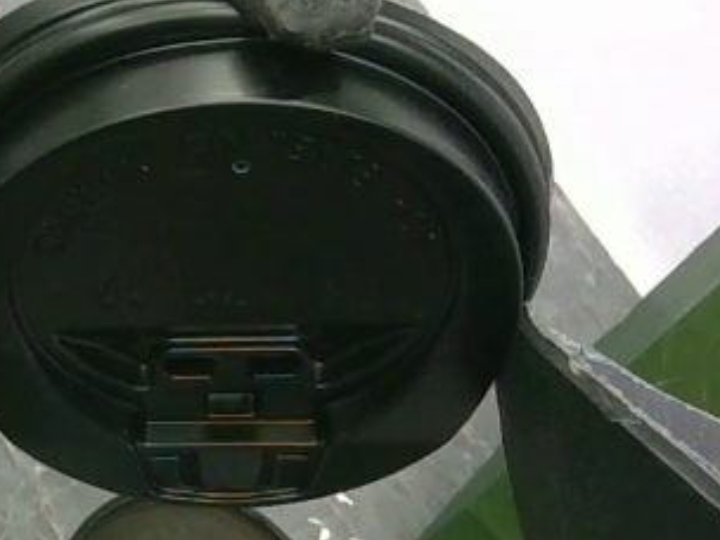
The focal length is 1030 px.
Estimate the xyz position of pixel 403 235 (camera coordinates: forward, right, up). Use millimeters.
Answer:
(125, 5, 4)

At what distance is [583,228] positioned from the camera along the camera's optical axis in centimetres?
77.5

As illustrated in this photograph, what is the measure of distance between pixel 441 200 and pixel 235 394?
0.126 feet

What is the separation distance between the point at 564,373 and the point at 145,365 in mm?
52

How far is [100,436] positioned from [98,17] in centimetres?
5.7

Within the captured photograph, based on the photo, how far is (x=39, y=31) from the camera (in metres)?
0.11

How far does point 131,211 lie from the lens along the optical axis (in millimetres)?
116

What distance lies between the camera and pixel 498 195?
12.6 centimetres

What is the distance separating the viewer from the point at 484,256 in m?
0.13

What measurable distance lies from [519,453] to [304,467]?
2.9 cm

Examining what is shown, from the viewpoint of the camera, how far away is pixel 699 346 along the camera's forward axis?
358 mm

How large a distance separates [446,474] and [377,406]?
385 millimetres

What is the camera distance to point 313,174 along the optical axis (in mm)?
117

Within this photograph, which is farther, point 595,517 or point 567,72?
point 567,72

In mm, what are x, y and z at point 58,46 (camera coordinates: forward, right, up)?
(111, -34, 25)

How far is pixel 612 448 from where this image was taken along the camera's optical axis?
0.11 m

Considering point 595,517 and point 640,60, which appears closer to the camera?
point 595,517

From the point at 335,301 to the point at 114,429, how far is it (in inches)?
1.39

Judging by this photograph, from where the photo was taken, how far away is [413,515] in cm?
48.5

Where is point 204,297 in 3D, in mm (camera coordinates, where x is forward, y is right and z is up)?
(126, -20, -3)
